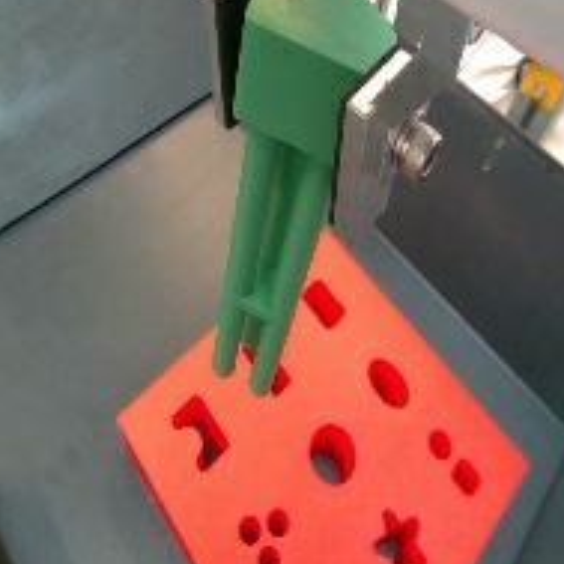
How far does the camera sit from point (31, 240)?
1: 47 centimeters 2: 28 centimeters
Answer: 1
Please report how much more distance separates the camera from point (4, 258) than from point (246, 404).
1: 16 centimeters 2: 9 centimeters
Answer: 2
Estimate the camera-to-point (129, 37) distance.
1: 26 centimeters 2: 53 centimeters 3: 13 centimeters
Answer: 2
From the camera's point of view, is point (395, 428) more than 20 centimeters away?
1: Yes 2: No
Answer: 1
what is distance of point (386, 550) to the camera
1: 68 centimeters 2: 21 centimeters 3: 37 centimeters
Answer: 3
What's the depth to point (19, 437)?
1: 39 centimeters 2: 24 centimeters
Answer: 1
